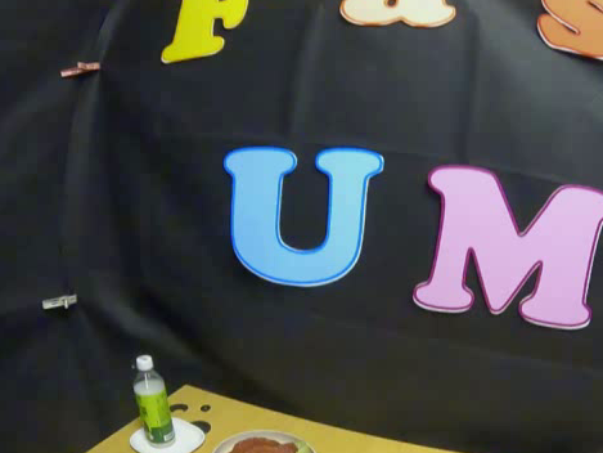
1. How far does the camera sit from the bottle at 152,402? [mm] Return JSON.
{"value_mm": 706}
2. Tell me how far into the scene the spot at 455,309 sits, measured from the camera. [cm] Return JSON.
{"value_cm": 73.0}
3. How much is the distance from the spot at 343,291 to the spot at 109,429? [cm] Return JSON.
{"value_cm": 91.4}
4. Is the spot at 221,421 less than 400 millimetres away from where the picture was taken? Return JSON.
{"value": false}
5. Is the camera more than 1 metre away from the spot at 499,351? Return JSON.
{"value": false}
